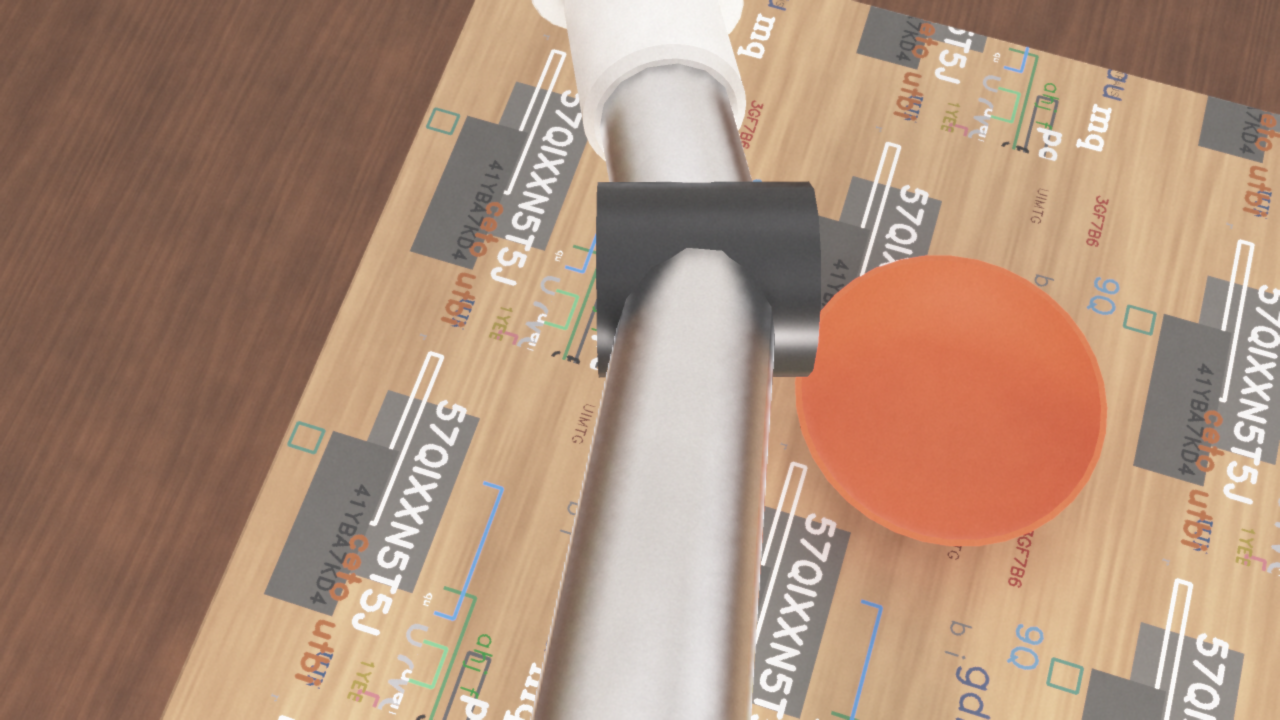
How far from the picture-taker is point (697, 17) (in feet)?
1.451

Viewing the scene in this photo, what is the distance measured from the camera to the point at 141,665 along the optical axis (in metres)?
1.361

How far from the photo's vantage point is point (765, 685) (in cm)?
69.0

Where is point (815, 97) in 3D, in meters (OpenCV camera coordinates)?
(0.097, -0.145, 0.813)

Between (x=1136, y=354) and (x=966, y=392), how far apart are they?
0.093 m

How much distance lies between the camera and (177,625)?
54.15 inches

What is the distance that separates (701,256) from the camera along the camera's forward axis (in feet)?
1.211

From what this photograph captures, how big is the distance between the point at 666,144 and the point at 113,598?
1137 mm

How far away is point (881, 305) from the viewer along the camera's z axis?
0.742m

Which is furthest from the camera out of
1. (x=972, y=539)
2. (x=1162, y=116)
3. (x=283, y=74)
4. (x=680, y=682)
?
(x=283, y=74)

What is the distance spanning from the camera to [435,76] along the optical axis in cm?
160.6

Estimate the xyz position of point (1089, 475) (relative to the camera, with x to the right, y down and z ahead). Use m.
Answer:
(0.211, 0.054, 0.690)

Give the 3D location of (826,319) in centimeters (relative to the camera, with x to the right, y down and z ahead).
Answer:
(9.2, -2.0, 72.3)

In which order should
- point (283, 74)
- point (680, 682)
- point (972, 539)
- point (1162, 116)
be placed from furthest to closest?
1. point (283, 74)
2. point (1162, 116)
3. point (972, 539)
4. point (680, 682)

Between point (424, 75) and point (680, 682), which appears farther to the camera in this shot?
point (424, 75)

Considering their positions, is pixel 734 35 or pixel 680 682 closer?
pixel 680 682

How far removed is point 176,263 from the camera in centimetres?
151.8

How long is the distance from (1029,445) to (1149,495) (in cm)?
6.4

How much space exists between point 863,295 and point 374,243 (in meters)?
0.257

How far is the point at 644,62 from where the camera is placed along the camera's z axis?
16.86 inches

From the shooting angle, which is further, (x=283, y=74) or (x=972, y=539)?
(x=283, y=74)

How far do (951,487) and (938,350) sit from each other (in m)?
0.073

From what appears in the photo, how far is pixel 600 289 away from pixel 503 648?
36.4 cm
